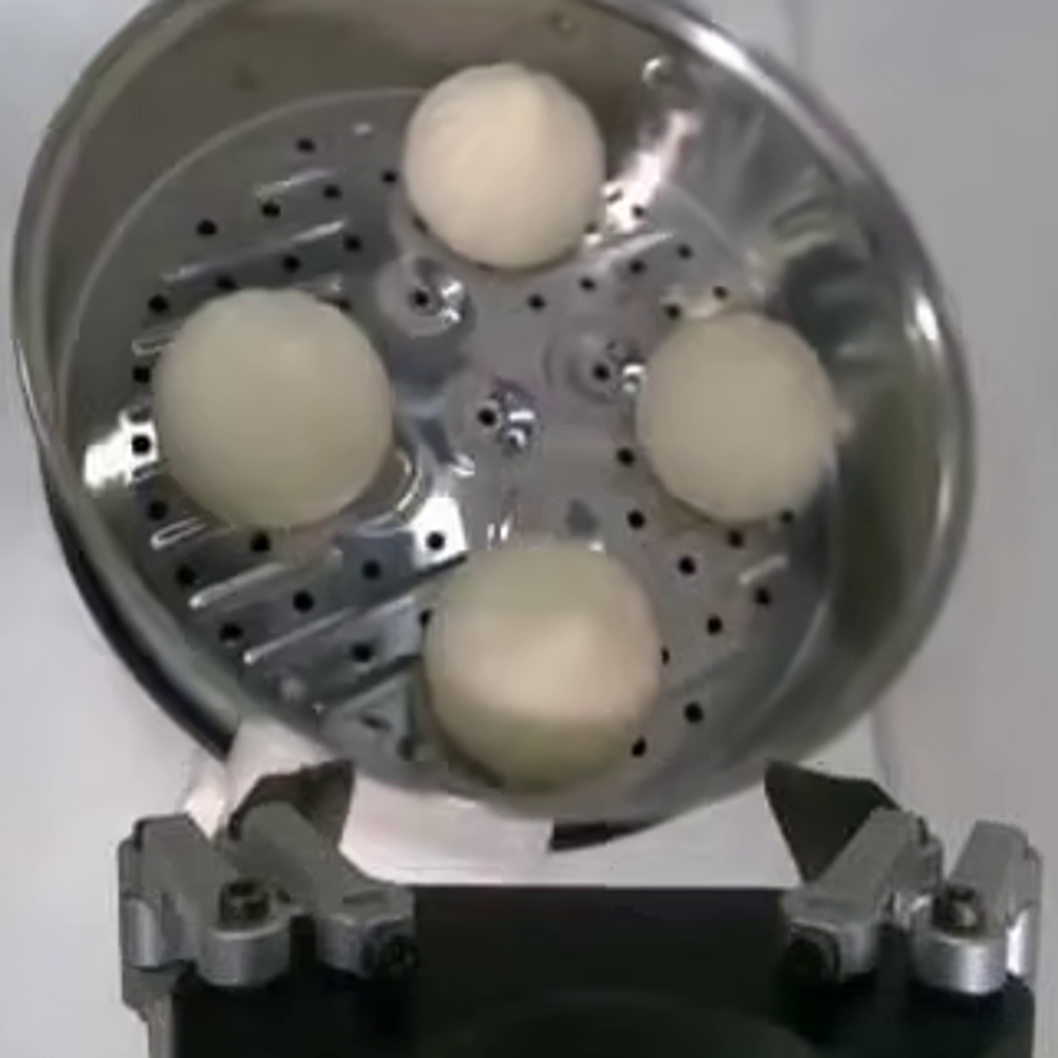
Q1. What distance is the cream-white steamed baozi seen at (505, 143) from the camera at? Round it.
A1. approximately 37 cm

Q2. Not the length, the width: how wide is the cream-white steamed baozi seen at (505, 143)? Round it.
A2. approximately 7 cm

